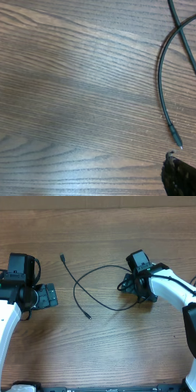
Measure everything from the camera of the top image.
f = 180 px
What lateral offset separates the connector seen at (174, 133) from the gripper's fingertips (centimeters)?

Right 14 cm

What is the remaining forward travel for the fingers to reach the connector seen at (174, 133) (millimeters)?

132 mm

